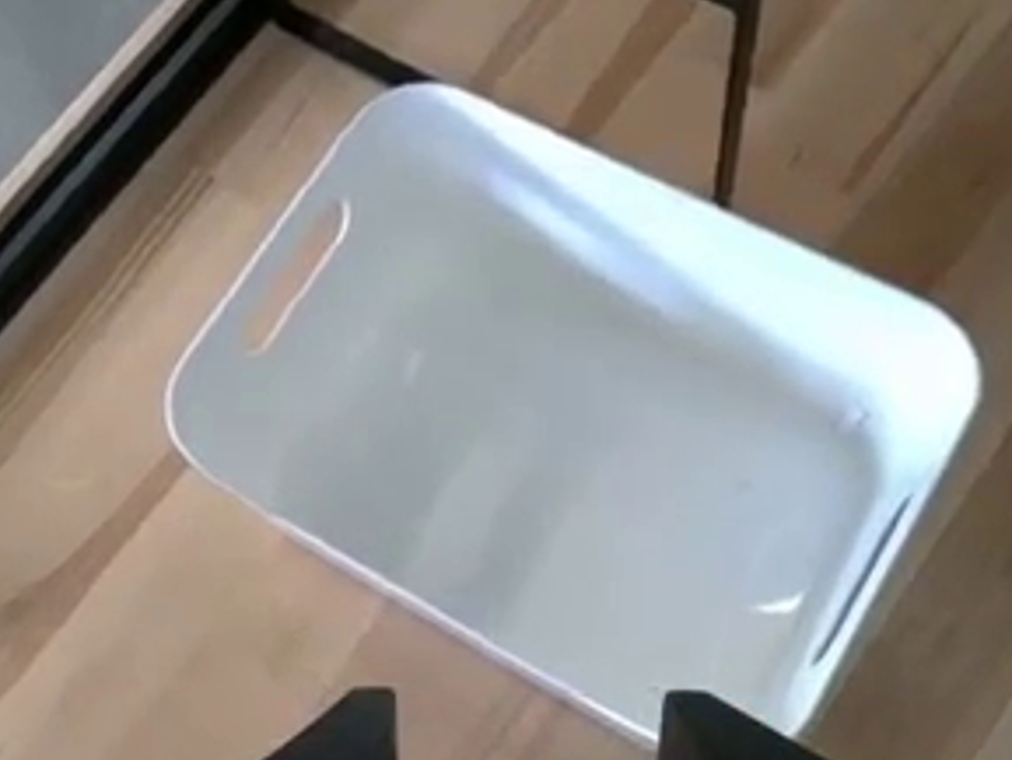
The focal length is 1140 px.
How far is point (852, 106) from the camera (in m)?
0.42
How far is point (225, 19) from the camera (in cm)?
44.2
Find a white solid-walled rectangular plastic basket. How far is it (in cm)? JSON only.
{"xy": [583, 411], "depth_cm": 39.2}
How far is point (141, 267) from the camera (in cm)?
42.9
